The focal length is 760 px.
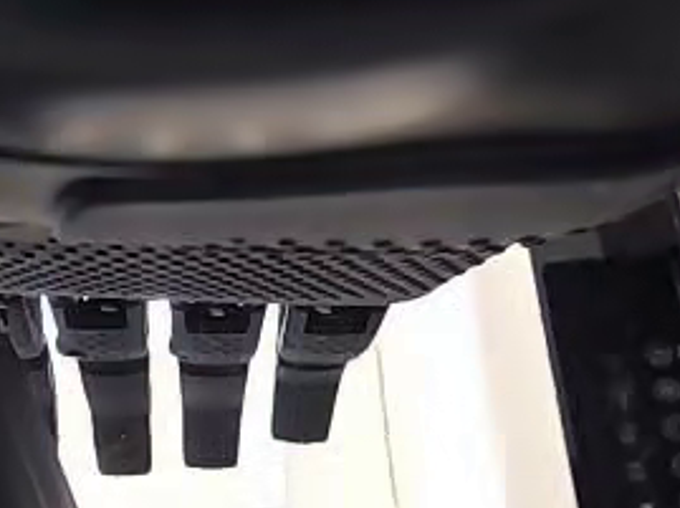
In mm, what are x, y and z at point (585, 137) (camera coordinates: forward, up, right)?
(62, 8, 17)

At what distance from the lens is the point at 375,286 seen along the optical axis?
0.098 metres

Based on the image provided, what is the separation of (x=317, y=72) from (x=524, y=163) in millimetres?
18

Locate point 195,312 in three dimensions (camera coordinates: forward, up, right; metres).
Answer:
(0.148, -0.011, -0.028)

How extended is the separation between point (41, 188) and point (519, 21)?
0.034 meters

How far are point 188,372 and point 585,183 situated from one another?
0.375 feet

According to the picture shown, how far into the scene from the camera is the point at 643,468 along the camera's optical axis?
0.492m

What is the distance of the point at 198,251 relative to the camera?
8.0 cm

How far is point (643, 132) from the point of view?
62 millimetres

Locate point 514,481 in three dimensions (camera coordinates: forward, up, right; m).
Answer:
(0.388, -0.114, 0.086)

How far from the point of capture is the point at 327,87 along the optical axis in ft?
0.176

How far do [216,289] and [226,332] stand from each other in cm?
5.5

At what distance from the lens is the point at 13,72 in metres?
0.048

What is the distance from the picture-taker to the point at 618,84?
0.196ft

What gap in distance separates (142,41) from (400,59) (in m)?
0.016

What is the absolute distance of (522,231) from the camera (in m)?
0.072

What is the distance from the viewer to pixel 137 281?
0.312ft
